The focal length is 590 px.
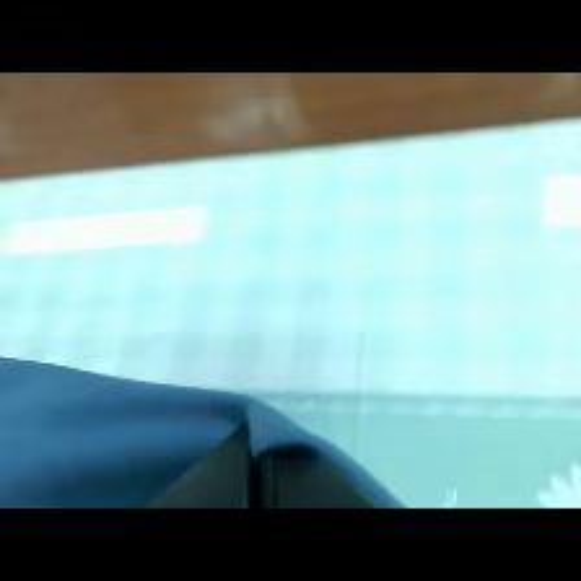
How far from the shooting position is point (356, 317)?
695 mm

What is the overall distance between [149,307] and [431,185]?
0.395 metres

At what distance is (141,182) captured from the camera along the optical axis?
89.8cm

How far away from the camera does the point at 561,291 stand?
0.636 meters

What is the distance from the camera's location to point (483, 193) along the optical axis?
71.7 cm

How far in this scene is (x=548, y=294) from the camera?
63.8cm

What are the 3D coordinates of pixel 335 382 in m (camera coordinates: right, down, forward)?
(0.094, 0.067, 0.669)

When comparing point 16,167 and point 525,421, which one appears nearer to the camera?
point 525,421

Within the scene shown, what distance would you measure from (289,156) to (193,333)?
0.943 feet

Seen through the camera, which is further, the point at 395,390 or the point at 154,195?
the point at 154,195

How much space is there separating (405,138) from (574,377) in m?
0.373

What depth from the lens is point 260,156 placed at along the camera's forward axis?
84.8 centimetres

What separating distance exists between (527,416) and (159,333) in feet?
1.443

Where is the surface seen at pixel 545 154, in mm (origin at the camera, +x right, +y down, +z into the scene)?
(352, -203, 716)

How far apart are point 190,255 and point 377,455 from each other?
368mm

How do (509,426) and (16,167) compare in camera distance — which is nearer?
(509,426)

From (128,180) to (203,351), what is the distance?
33.2 centimetres

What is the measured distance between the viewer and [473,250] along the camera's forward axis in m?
0.688

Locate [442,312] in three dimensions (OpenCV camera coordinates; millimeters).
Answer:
(213, -12, 666)

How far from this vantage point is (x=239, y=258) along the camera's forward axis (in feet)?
2.571

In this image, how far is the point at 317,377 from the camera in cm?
67.8
